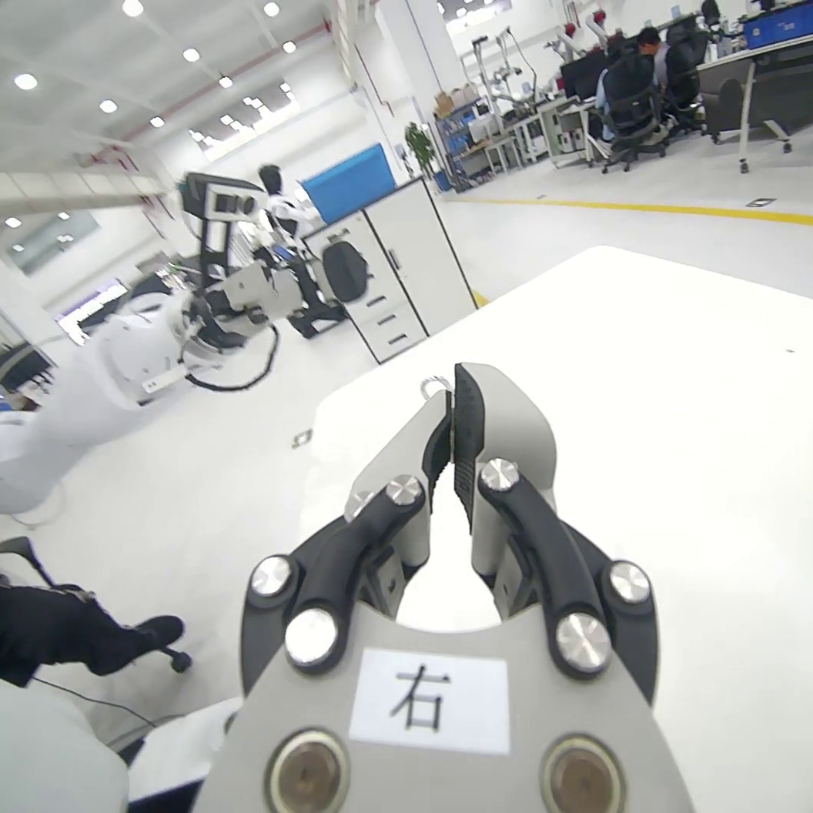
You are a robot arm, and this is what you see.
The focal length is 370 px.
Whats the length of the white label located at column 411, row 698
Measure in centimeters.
2.1 cm
